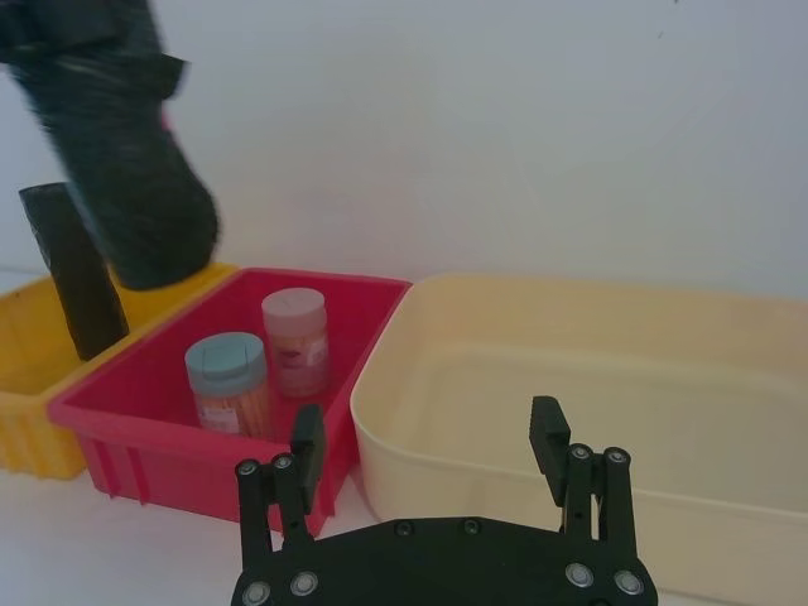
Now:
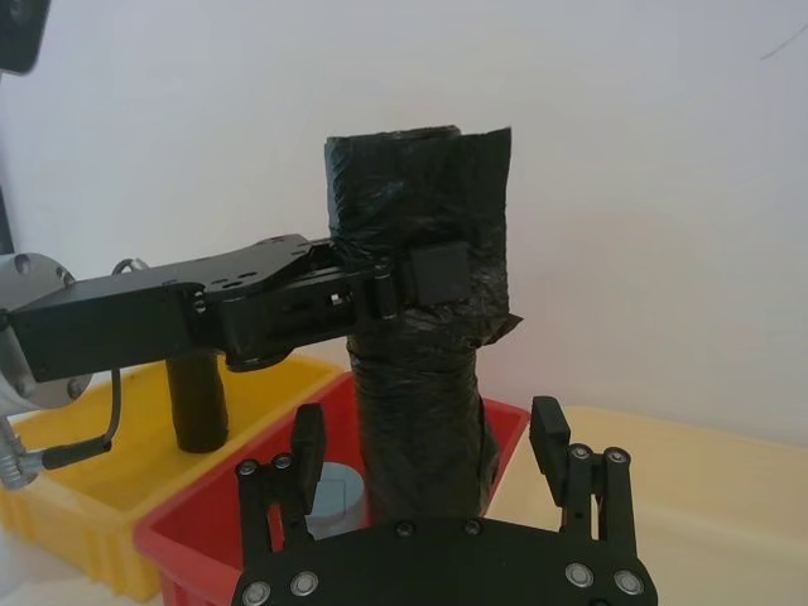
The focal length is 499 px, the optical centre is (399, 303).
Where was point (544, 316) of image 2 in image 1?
[425, 200]
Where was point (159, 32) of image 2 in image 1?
out of view
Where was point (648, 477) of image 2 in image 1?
[515, 327]
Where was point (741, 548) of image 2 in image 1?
[584, 371]
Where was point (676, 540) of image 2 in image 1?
[536, 373]
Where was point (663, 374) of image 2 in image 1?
[527, 243]
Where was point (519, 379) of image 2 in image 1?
[408, 261]
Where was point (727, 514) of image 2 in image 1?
[575, 348]
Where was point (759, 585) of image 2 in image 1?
[593, 393]
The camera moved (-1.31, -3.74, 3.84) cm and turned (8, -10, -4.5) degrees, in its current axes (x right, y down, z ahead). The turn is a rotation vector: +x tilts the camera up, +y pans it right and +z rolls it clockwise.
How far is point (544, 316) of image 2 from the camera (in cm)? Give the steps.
In image 1: (425, 200)
Lens distortion: small
With the camera's turn undone = (425, 200) rotated by (-8, 10, 4.5) degrees = (518, 275)
Parallax in y = 275 - 316 = -41 px
Pixels from centre = 275 - 303 = -28 px
Depth = (focal length · move down - pixels from centre · move ahead) / parallax = (499 · (-3.74) - (-28) · 3.84) / (-41) = (-1866.26 - (-107.52)) / (-41) = -1758.74 / (-41) = 42.9 cm
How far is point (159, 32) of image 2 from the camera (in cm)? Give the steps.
In image 1: out of view, so can't triangulate
Estimated depth ≈ 49.5 cm
